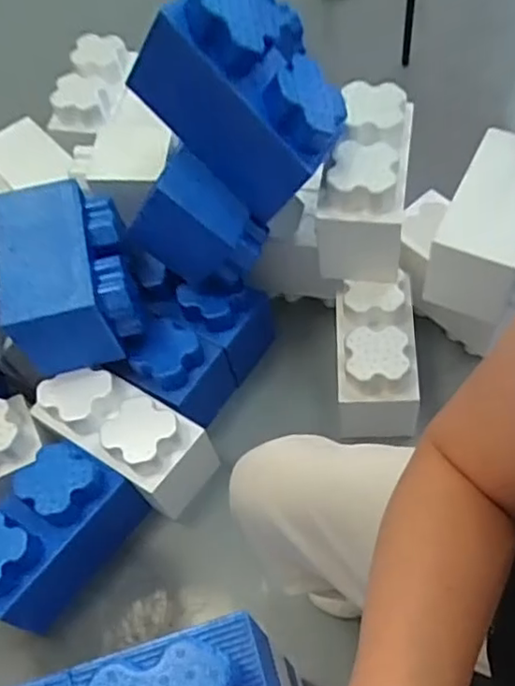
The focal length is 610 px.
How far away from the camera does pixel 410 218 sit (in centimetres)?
123.9

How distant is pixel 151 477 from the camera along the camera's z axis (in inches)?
42.00

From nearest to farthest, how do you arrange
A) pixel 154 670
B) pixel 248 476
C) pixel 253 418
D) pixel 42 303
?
pixel 154 670
pixel 248 476
pixel 42 303
pixel 253 418

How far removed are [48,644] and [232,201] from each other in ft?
2.743

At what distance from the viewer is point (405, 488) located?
14.54 inches

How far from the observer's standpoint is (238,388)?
129.4 centimetres

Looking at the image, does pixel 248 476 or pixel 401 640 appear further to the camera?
pixel 248 476

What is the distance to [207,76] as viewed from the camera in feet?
3.337

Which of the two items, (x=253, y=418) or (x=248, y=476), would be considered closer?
(x=248, y=476)

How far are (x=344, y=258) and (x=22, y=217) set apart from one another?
55.9cm

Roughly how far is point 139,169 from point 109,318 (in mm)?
377

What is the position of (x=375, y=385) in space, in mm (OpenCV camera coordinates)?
(214, 78, 1092)

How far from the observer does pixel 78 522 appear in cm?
103.0

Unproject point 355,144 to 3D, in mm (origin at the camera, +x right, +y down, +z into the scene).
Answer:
(172, -325, 1111)

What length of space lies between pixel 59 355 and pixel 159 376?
0.170 m

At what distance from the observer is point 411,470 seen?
377 millimetres

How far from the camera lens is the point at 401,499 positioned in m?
0.367

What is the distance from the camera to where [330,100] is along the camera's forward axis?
103.6 cm

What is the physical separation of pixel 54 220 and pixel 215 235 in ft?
0.892

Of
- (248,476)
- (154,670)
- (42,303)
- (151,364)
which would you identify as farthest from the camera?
(151,364)

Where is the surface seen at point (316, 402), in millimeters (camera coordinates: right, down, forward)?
(133, 135, 1340)

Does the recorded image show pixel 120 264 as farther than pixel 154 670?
Yes

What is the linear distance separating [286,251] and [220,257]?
164 mm
